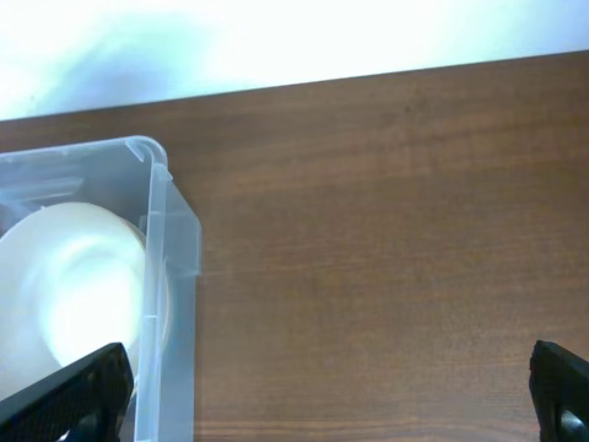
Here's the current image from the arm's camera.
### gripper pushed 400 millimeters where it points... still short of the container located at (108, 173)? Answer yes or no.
no

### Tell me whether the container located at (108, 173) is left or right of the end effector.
Left, no doubt.

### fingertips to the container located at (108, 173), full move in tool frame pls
Move 198 millimeters left, 42 millimeters down and 276 millimeters forward.

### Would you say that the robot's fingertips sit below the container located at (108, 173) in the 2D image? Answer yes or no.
Yes.

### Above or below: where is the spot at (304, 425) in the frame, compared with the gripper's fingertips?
The spot at (304, 425) appears below the gripper's fingertips in the frame.

